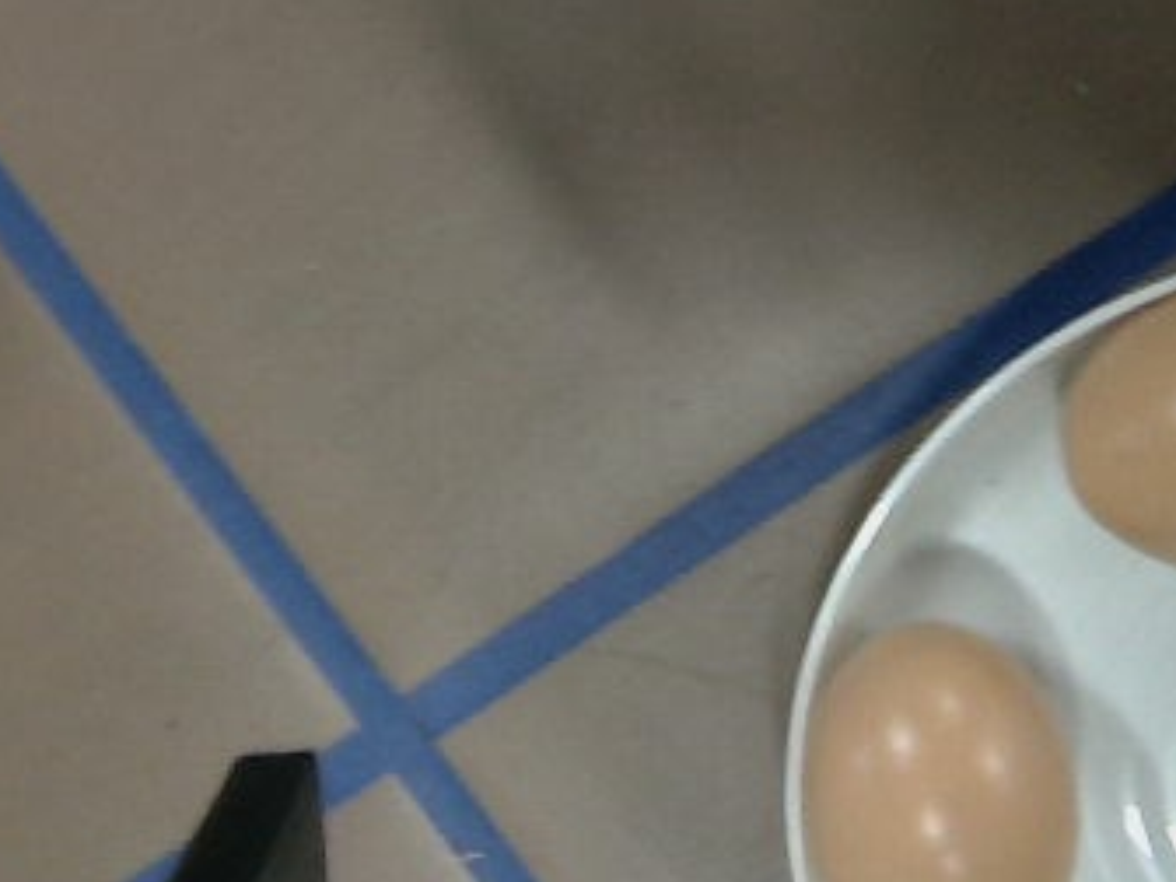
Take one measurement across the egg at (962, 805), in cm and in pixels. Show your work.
True size ≈ 4.7 cm
Edge pixels: (806, 805), (1072, 805)
Size in pixels = 1072 − 806 = 266 px
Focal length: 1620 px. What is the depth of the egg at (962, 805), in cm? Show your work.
Distance = focal length × true size ÷ size in pixels = 1620 × 4.7 ÷ 266 = 28.6 cm
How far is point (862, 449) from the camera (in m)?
0.29
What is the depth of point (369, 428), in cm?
30.9
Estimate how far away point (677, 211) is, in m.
0.29
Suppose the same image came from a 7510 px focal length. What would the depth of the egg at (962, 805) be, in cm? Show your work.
Distance = focal length × true size ÷ size in pixels = 7510 × 4.7 ÷ 266 = 132.7 cm
